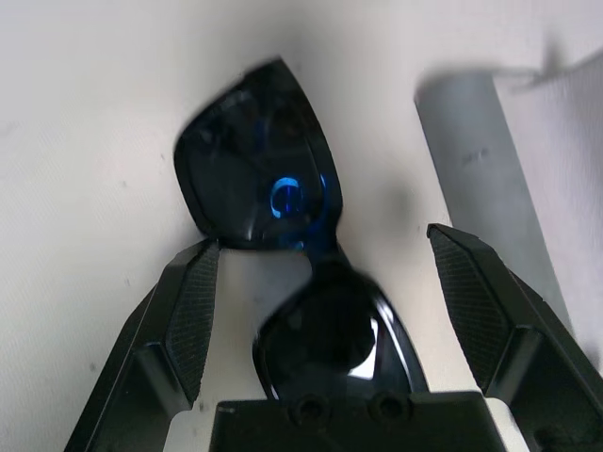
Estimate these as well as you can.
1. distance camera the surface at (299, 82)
That's 17.3 cm.
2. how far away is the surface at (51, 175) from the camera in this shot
It's about 13.8 cm away.
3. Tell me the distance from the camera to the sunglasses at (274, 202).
14.3 cm from the camera.
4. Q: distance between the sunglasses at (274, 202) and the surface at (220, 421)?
I'd say 9.2 cm.
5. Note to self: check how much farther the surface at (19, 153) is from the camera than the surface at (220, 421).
Approximately 7.6 cm.
